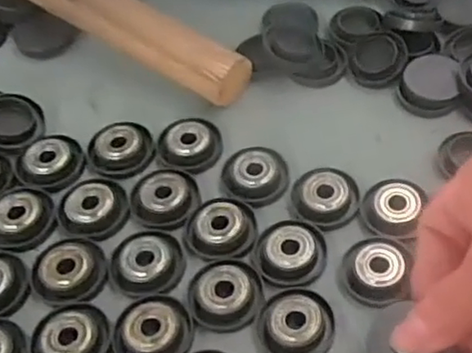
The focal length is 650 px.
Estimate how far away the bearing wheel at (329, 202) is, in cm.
30.8
